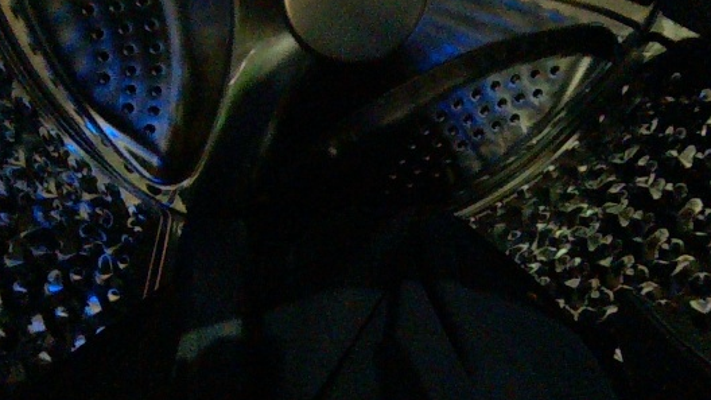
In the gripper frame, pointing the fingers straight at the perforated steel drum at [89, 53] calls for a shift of 191 mm left and 29 mm down.
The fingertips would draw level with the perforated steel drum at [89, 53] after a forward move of 306 mm.
